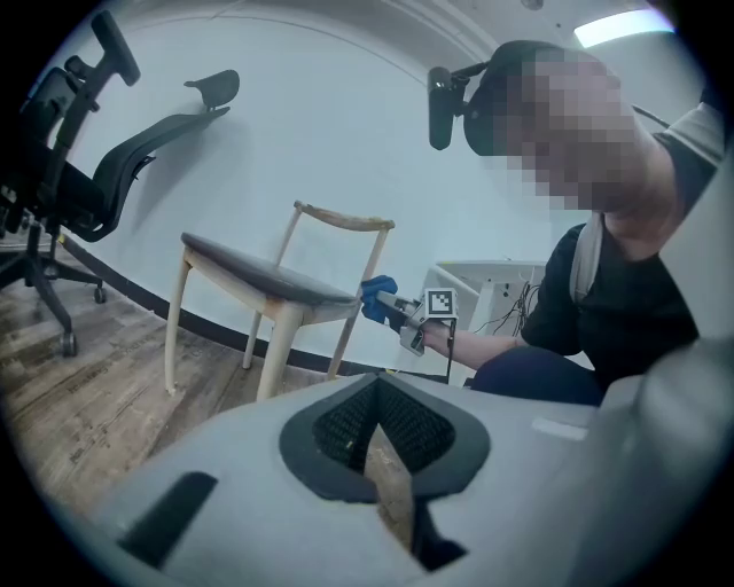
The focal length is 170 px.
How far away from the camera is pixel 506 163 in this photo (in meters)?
1.276

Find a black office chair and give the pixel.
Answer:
(69, 172)

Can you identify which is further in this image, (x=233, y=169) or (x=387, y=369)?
(x=387, y=369)

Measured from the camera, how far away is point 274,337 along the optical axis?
0.672ft

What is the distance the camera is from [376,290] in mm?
431

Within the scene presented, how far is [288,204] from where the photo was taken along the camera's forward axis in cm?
67.7

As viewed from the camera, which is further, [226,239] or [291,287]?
[226,239]

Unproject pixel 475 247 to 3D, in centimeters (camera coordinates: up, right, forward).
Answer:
(32.5, 76.2, 113.1)

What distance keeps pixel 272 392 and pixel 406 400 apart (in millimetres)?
227

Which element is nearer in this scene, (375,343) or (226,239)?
(226,239)

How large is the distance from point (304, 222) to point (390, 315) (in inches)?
22.76

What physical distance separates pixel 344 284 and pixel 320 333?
0.257m

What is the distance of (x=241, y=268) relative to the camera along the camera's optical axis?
20.3 centimetres

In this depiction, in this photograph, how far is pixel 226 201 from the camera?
0.571 metres

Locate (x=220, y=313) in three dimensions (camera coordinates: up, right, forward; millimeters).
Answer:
(-97, -653, 612)

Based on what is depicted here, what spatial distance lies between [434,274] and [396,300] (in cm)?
69.5

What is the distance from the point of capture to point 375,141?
78.4cm

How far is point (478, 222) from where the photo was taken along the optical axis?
1128mm
